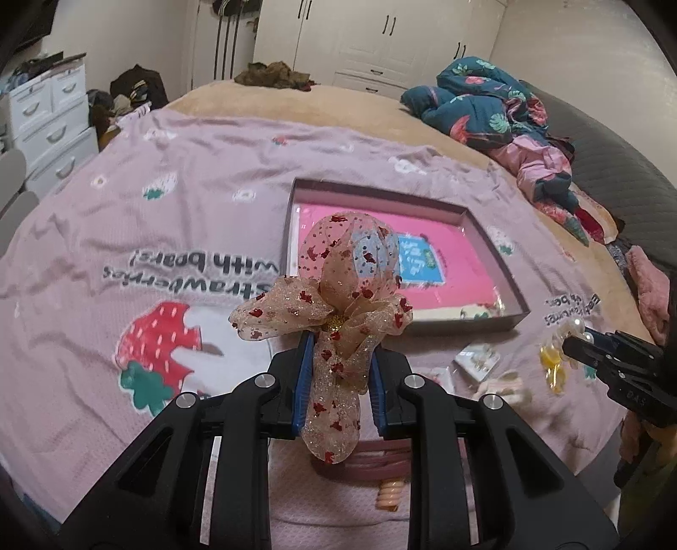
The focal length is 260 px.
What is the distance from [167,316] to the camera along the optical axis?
0.209 metres

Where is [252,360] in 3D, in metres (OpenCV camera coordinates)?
(-0.074, 0.078, 0.206)

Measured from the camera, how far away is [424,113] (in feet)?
3.684

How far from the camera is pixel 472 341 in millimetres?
267

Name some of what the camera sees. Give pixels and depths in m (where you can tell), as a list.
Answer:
- bag (550, 364): 0.246 m
- shallow dark box (499, 271): 0.336 m
- earring card (478, 358): 0.241 m
- pink strawberry-print bedspread (127, 237): 0.247 m
- beige mesh bow hair tie (334, 305)

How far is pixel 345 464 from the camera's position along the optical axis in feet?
0.497

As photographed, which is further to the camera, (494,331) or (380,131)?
(380,131)

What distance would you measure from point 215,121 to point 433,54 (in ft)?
8.387

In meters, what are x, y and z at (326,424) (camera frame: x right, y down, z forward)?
(-0.005, 0.065, 0.095)

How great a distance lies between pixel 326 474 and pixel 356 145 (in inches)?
23.36

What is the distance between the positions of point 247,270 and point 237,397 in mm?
214

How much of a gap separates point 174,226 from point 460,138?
118.0 cm

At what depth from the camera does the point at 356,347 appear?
0.101 metres

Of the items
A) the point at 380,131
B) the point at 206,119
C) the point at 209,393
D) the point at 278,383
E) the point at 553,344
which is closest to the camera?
the point at 278,383

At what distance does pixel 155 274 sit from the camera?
233 millimetres

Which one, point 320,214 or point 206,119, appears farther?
point 206,119

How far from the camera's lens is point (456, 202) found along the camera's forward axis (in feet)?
1.586

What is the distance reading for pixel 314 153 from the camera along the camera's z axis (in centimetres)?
47.5
